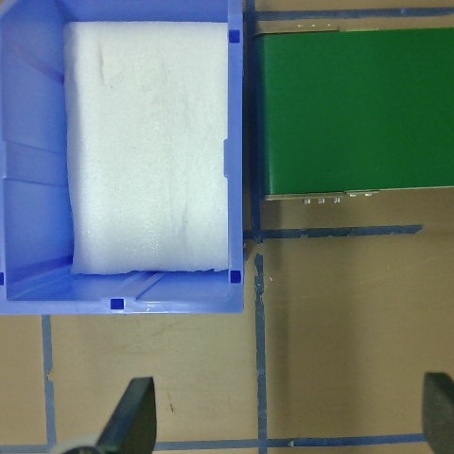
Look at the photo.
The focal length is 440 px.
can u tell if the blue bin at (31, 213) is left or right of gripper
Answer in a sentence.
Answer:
For alignment with the blue bin, the direction of travel is left.
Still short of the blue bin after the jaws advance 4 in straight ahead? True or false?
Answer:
True.
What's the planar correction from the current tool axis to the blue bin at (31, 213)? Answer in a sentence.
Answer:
To line the gripper up with the blue bin at (31, 213) in its own frame, it should move 8.3 in to the left and 1.8 in up.
